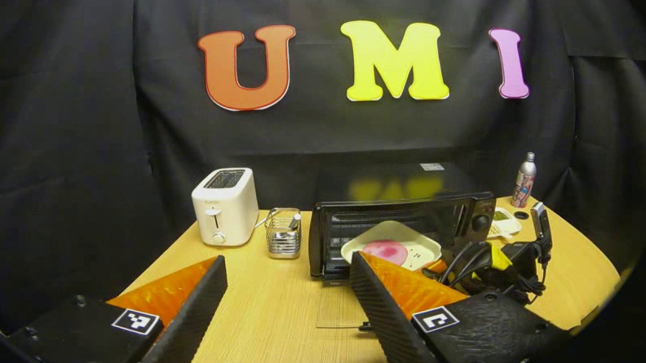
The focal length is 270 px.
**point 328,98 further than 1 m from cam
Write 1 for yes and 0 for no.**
0

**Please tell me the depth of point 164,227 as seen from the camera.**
0.849 m.

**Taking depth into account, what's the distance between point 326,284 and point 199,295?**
0.454 m.

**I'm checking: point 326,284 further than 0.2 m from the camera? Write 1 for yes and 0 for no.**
1

